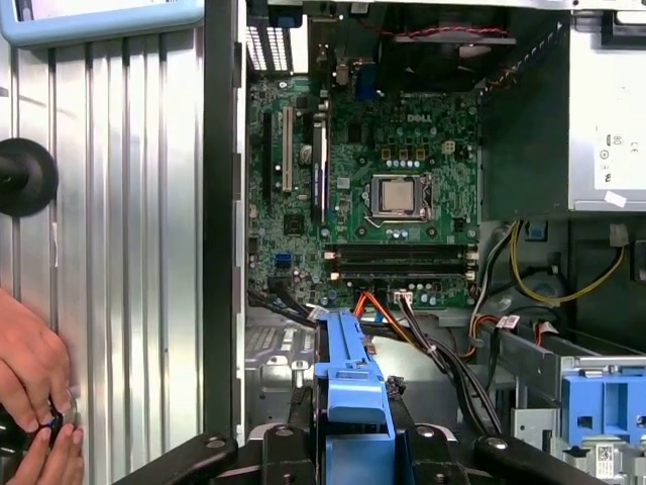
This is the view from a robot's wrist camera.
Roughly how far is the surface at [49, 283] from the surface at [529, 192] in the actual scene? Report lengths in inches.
about 19 inches
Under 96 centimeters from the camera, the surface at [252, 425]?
yes
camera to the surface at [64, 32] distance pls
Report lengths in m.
about 0.40 meters
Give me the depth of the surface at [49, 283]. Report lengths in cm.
about 43 centimeters
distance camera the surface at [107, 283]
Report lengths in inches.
about 17 inches
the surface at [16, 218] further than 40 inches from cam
no
